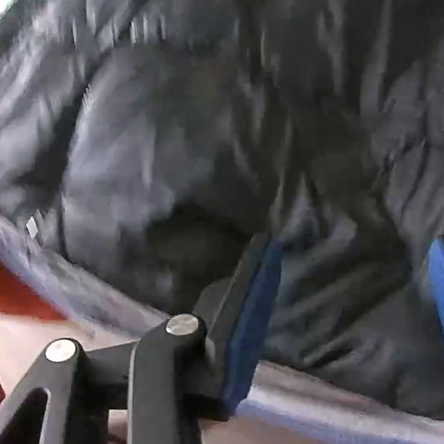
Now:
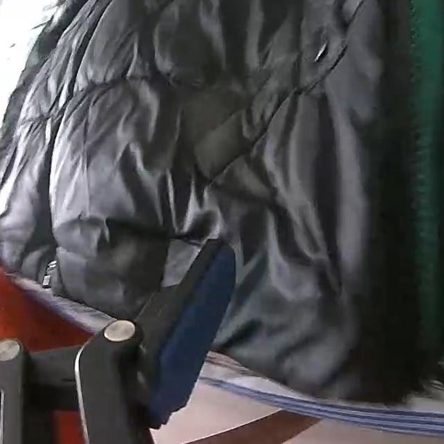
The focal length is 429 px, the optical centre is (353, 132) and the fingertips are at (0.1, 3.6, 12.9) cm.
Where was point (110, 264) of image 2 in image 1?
[161, 248]
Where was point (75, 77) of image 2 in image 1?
[130, 21]
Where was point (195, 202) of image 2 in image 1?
[304, 218]
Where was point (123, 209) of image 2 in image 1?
[205, 198]
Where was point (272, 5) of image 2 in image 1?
[397, 47]
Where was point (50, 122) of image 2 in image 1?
[85, 57]
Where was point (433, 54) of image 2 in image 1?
out of view
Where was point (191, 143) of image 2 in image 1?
[305, 157]
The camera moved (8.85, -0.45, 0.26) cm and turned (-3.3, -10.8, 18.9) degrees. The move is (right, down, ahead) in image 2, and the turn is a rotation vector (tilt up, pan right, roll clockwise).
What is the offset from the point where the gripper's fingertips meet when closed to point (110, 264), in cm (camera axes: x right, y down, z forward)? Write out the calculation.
Same point in image 1: (161, 248)
Lens distortion: too large to triangulate
Depth by eye ≈ 18.3 cm
Right of the camera ≈ -12.2 cm
Down from the camera ≈ 6.7 cm
From the fingertips = (right, down, depth) − fingertips = (-12.2, 6.7, 18.3) − (0.1, 3.6, 12.9) = (-12.3, 3.1, 5.4) cm
Between the fingers? no
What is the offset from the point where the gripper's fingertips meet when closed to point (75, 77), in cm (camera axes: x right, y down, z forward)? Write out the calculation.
Same point in image 1: (130, 21)
Lens distortion: too large to triangulate
Depth by eye ≈ 25.6 cm
Right of the camera ≈ -19.8 cm
Down from the camera ≈ -3.9 cm
From the fingertips = (right, down, depth) − fingertips = (-19.8, -3.9, 25.6) − (0.1, 3.6, 12.9) = (-19.9, -7.5, 12.7) cm
Between the fingers? no
